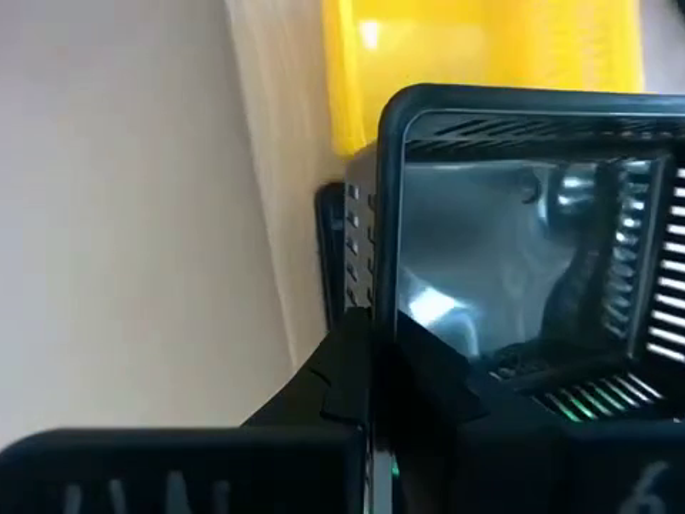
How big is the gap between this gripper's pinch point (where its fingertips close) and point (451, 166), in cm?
9.0

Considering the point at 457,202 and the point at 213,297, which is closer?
the point at 457,202

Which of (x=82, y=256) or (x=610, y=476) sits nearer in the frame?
(x=610, y=476)

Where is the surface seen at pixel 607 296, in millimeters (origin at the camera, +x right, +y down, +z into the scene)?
(119, 18, 207)

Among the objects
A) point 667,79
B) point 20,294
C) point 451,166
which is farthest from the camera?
point 667,79

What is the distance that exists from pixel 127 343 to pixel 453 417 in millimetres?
234

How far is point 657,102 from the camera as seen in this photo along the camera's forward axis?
0.306 feet

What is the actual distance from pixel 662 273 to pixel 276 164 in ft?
0.617

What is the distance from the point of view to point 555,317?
20.4cm

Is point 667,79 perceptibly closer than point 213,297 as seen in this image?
No

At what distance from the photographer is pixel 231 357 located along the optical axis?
27.3 centimetres

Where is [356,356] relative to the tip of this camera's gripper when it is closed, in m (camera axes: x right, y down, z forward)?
(-0.008, -0.001, -0.031)

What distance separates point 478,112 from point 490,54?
0.756 ft

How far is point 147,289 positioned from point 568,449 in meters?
0.253

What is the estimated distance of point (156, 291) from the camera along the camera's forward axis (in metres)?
0.258

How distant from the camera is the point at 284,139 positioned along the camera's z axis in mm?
243

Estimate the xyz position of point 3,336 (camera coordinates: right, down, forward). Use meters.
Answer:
(-0.172, 0.040, 0.232)

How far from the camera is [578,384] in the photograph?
0.653 ft

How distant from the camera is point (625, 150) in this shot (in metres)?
0.187

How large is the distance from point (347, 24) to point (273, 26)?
0.209ft

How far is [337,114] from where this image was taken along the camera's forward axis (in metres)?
0.201

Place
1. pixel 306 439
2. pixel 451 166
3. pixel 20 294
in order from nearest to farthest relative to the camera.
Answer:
pixel 306 439 < pixel 451 166 < pixel 20 294

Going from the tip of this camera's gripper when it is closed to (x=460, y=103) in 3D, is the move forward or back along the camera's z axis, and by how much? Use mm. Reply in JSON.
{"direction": "back", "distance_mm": 28}

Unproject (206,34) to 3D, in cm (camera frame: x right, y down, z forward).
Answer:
(-8.0, -13.0, 27.0)

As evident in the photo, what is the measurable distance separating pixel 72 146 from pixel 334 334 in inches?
8.78

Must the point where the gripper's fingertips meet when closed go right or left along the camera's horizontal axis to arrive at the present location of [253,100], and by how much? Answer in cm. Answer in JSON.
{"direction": "left", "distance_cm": 5.6}

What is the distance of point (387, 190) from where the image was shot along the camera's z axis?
0.270ft
